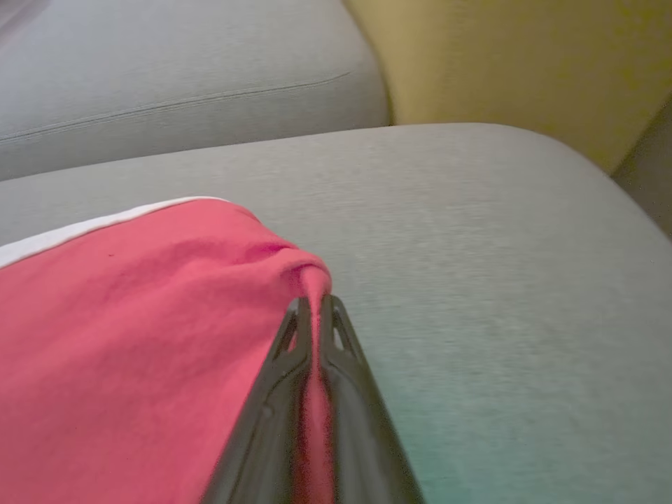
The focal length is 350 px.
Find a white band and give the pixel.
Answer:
[58, 237]

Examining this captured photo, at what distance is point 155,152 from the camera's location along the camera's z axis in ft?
1.335

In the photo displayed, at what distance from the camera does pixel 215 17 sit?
1.660ft

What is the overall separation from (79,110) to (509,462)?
51.6 cm

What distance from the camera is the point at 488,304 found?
0.189 m

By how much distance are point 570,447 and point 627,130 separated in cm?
45.8

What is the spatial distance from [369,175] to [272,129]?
0.683 feet

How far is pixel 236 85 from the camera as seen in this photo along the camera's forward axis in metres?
0.415

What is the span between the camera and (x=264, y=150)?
0.296 metres

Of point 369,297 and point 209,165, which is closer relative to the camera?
point 369,297

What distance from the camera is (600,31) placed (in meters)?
0.344

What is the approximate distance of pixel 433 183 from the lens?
262mm

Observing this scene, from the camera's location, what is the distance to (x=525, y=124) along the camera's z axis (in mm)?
410

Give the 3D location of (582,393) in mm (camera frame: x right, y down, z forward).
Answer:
(114, 65, 160)

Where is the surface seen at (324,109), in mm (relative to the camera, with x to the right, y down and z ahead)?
(-15, -174, 439)

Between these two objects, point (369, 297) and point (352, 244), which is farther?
point (352, 244)

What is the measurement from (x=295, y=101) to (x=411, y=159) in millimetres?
207

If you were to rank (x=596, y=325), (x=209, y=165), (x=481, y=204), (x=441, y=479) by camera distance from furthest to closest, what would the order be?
(x=209, y=165) → (x=481, y=204) → (x=596, y=325) → (x=441, y=479)
